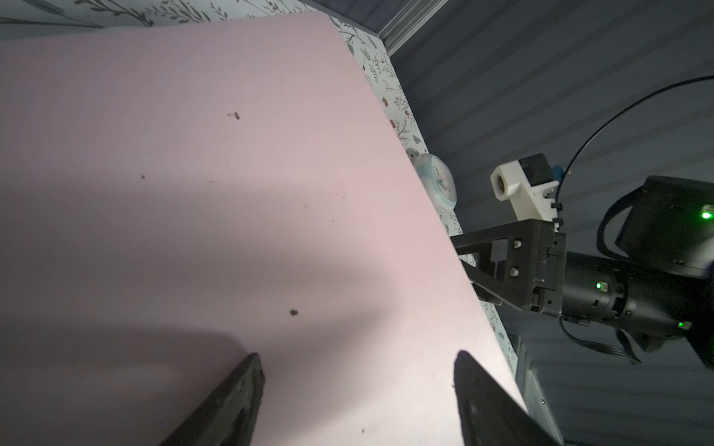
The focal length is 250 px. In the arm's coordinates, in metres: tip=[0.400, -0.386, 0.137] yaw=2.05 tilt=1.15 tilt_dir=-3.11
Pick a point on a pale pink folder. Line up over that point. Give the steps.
Pale pink folder: pixel (187, 222)
Where the gripper would land: (333, 368)
Gap right in the image ~ -0.061 m
Gap up in the image ~ 0.047 m
Image right, in the arm's axes = (cos(yaw), sin(yaw)) = (cos(2.05), sin(2.05)) = (-0.461, 0.887)
Image up, in the arm's axes = (-sin(yaw), cos(yaw)) = (-0.887, -0.461)
Move = gap right * image right + gap up * image up = -0.061 * (-0.461, 0.887) + 0.047 * (-0.887, -0.461) = (-0.014, -0.076) m
Goal = tip + move = (0.400, -0.386) + (-0.014, -0.076) = (0.386, -0.462) m
Length of the move = sqrt((-0.014)**2 + (-0.076)**2) = 0.077 m
Lined up before the move (within 0.02 m)? 0.077 >= 0.02, so no
